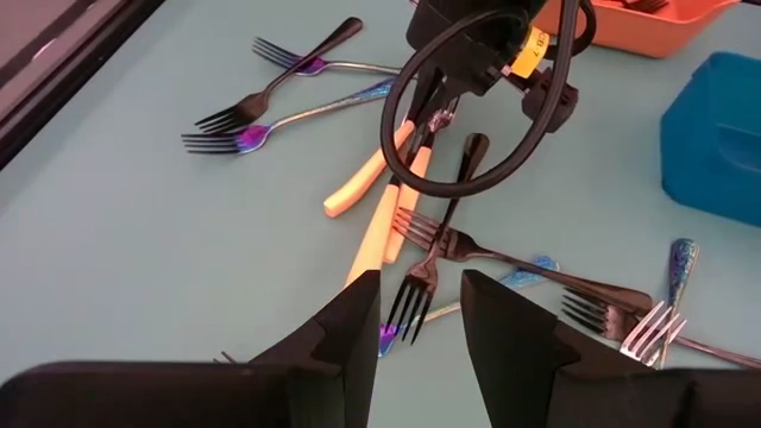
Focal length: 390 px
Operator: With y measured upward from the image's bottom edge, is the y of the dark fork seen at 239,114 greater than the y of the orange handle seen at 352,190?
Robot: Yes.
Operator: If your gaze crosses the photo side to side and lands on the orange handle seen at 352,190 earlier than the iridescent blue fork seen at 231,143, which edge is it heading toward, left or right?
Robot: Left.
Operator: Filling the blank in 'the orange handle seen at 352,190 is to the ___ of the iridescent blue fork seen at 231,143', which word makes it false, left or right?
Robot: Left.
